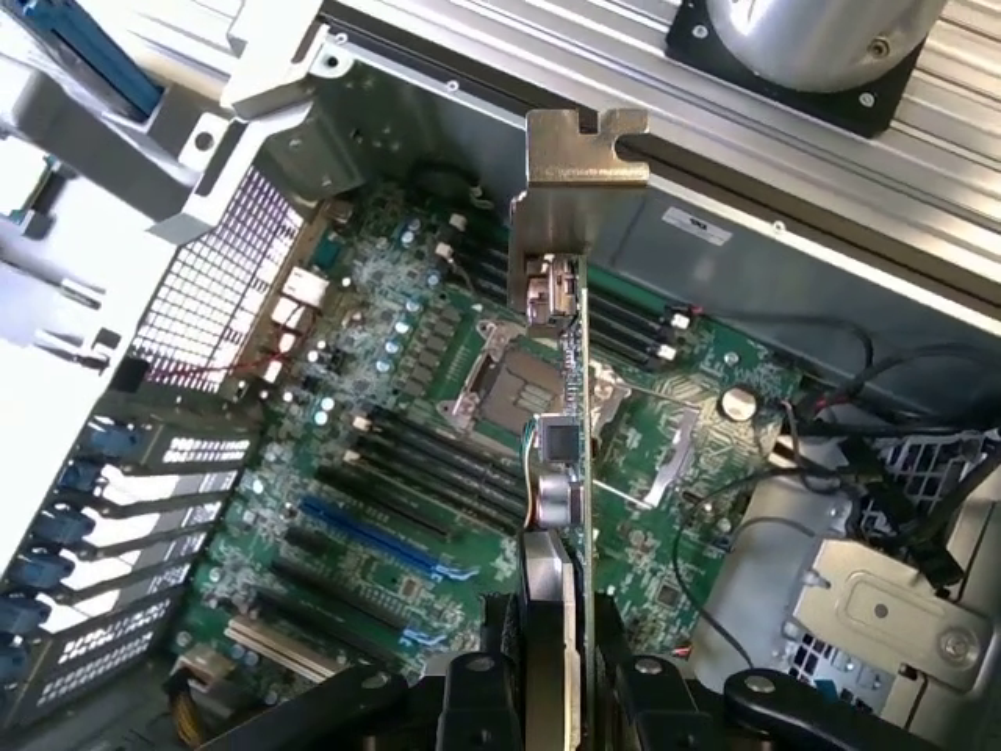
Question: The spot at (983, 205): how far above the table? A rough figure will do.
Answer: 0 mm

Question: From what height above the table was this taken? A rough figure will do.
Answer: 390 mm

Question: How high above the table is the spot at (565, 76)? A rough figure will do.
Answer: 0 mm

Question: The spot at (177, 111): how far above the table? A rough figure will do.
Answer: 27 mm

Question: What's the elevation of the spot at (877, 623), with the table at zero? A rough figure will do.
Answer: 95 mm

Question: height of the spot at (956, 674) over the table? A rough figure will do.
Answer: 95 mm

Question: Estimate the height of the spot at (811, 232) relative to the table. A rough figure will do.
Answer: 164 mm

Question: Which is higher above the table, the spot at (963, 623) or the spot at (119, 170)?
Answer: the spot at (963, 623)

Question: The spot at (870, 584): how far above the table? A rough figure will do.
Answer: 96 mm

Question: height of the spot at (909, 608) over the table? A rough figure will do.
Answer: 96 mm

